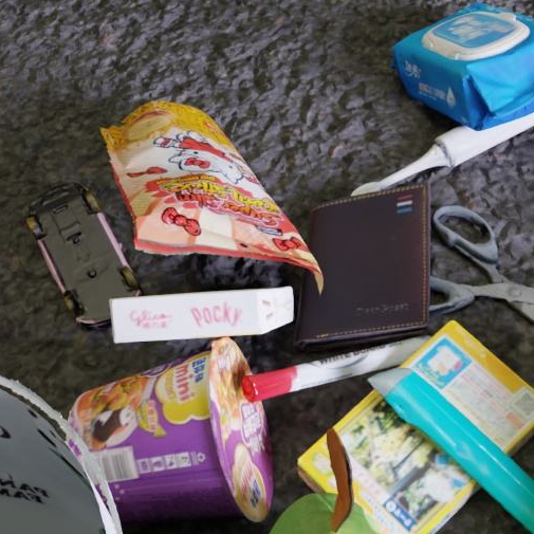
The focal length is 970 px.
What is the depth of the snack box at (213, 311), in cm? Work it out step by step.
Edges: (111, 321), (293, 308)
True size ~ 11.5 cm
Apparent size = sqrt((293 - 111)**2 + (321 - 308)**2) = 182 px
Distance from the camera = focal length * true size / apparent size = 970 * 11.5 / 182 = 61.3 cm
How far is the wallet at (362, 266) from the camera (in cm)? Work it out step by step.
Edges: (362, 194), (362, 344)
True size ~ 10.5 cm
Apparent size = 344 - 194 = 150 px
Distance from the camera = focal length * true size / apparent size = 970 * 10.5 / 150 = 67.9 cm
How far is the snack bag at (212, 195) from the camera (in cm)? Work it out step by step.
Edges: (184, 104), (323, 289)
True size ~ 15.8 cm
Apparent size = sqrt((323 - 184)**2 + (289 - 104)**2) = 231 px
Distance from the camera = focal length * true size / apparent size = 970 * 15.8 / 231 = 66.3 cm
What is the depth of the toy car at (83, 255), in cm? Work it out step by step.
Edges: (44, 192), (109, 323)
True size ~ 10.7 cm
Apparent size = sqrt((109 - 44)**2 + (323 - 192)**2) = 146 px
Distance from the camera = focal length * true size / apparent size = 970 * 10.7 / 146 = 71.1 cm
